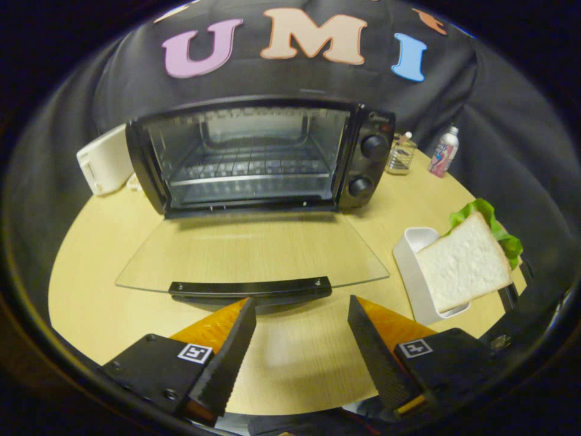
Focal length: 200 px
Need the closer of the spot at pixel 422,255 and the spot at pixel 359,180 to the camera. spot at pixel 422,255
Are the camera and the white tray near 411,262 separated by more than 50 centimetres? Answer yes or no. no
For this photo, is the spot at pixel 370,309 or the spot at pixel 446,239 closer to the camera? spot at pixel 370,309
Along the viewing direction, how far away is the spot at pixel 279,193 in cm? 31.2
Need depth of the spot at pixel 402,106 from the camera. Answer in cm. 57.2
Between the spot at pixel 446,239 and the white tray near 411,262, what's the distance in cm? 5.8
